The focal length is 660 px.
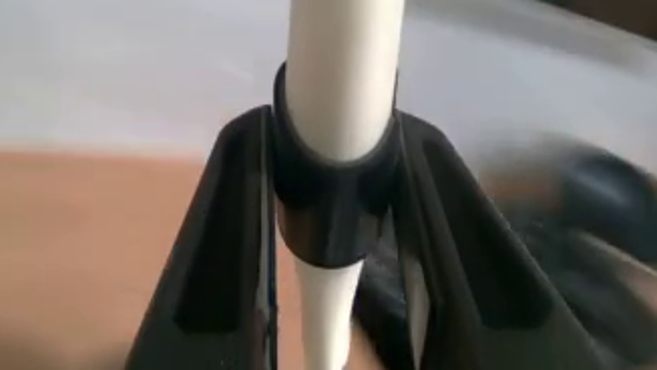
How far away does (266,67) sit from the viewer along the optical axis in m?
0.864

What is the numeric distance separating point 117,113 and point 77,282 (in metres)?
0.262

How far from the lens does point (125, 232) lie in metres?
0.784

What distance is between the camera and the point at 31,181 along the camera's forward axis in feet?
2.502

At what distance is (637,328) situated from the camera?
1192mm

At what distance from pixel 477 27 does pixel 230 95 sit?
0.418 meters

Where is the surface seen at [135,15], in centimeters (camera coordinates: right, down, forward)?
(-23.2, -20.3, 76.4)

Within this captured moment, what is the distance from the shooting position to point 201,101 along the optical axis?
91.6 cm

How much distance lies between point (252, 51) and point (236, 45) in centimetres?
2.9

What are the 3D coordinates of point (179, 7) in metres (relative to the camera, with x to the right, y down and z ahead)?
(-0.183, -0.218, 0.784)

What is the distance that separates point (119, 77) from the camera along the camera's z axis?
0.817 meters

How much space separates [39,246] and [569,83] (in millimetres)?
1053

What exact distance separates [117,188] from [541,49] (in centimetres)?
79.1

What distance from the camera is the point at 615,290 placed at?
4.019 ft

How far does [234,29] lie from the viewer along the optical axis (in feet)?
2.794

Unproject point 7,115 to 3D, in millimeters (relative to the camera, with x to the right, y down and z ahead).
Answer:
(-397, -85, 776)

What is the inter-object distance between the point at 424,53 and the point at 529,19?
175 mm

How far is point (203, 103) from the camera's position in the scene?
3.022 feet
